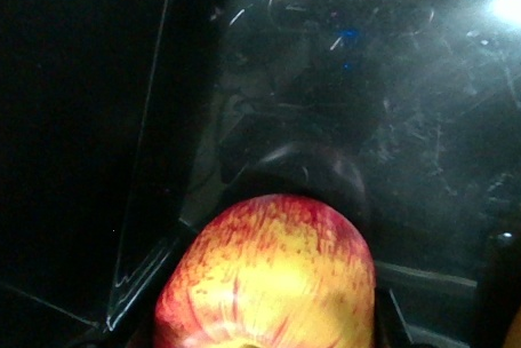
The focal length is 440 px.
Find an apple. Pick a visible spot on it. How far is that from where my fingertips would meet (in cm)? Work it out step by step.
Where the fingertips would meet: at (268, 320), depth ~ 16.4 cm
Apple: at (263, 335), depth ~ 11.9 cm
Forward = object depth - fingertip depth = 11.9 - 16.4 = -4.5 cm
Right of the fingertips ~ 0.2 cm
Down from the fingertips ~ -1.3 cm
Distance = sqrt(forward**2 + right**2 + down**2) = sqrt((-4.5)**2 + 0.2**2 + (-1.3)**2) = 4.7 cm
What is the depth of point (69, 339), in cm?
17.5
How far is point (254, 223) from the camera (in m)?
0.14
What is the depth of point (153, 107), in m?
0.17
